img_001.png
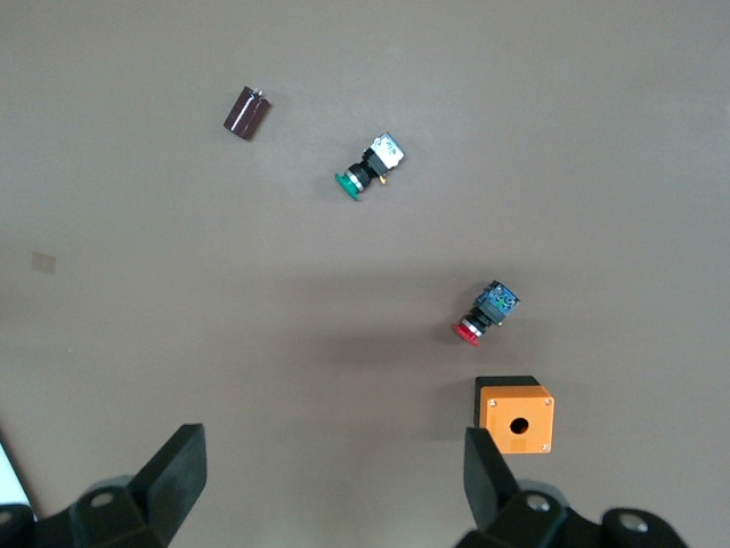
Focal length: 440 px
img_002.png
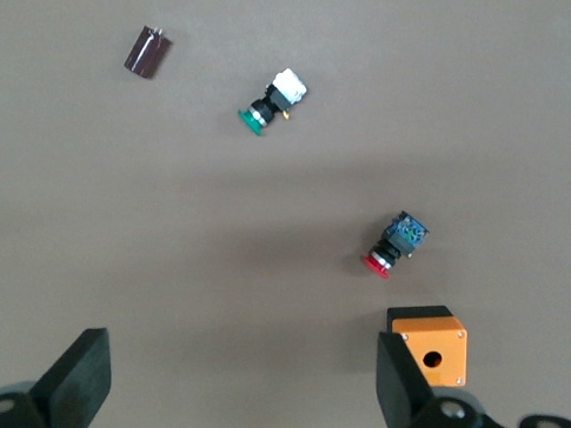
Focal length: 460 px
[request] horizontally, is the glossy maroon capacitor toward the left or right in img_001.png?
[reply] left
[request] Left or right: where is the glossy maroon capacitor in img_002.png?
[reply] left
